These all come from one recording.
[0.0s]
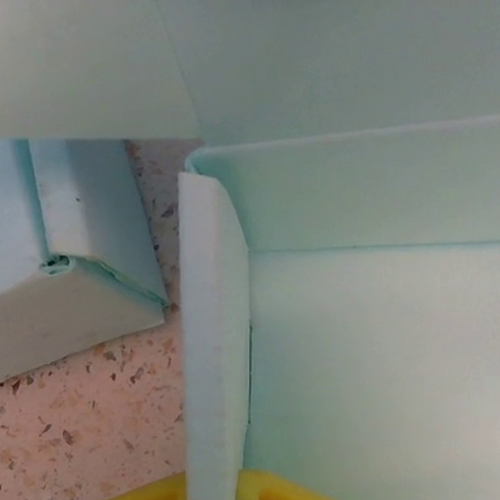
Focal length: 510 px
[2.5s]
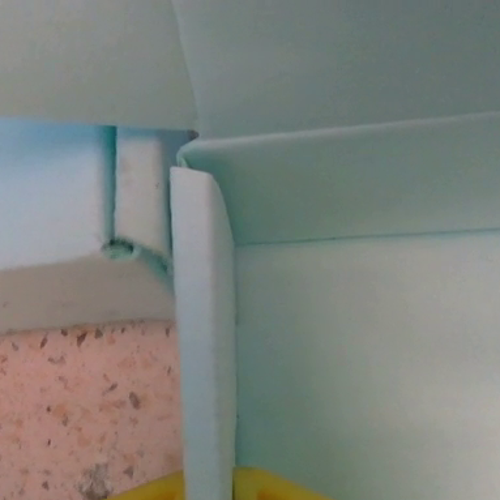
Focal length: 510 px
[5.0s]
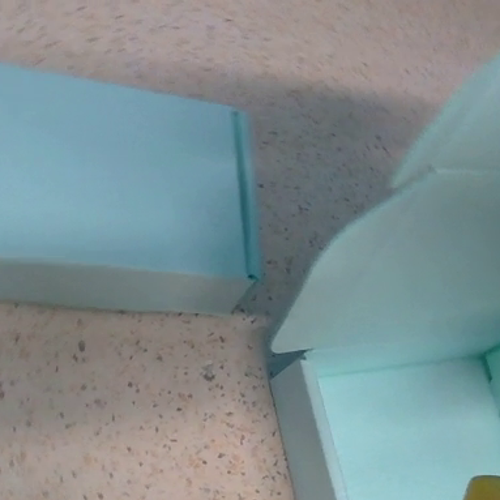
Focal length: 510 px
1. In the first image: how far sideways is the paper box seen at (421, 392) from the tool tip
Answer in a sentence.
The sideways correction needed to align the end effector with the paper box seen at (421, 392) is 3.9 cm right.
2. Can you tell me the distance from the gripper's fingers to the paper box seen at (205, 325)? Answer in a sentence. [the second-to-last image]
The distance from the fingertips to the paper box seen at (205, 325) is 3.9 cm.
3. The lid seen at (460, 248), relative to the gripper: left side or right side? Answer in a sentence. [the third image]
To line up with the lid seen at (460, 248), the gripper must shift right.
